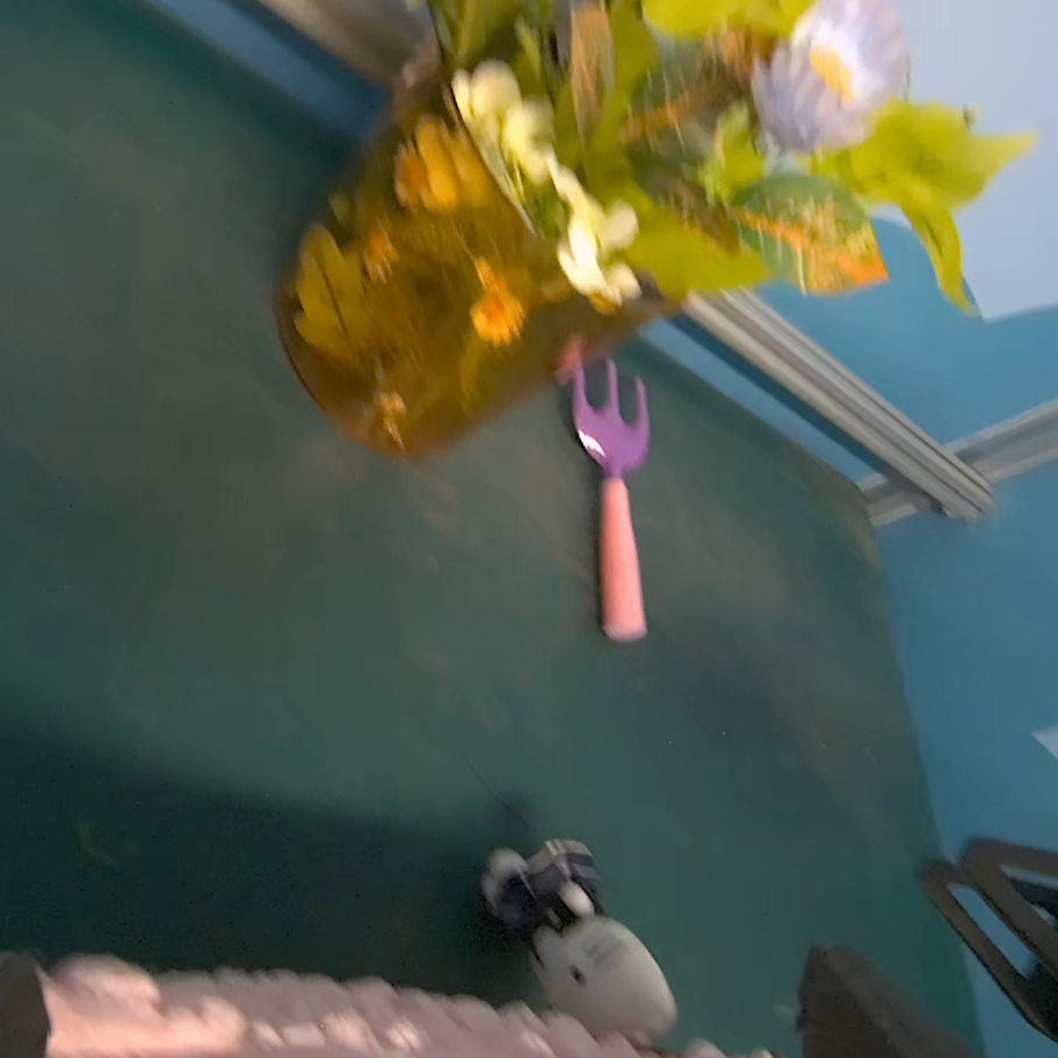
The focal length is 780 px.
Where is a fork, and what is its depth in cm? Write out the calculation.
Location: (611, 437)
Endpoints: (607, 394), (642, 636)
Size in pixels = √((642 − 607)² + (636 − 394)²) = 245 px
Physical size ≈ 15.9 cm
Distance from the camera = focal length × physical size / size in pixels = 780 × 15.9 / 245 = 50.6 cm
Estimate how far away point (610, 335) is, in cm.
35.2
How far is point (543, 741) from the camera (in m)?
0.436
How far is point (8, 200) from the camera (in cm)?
34.7
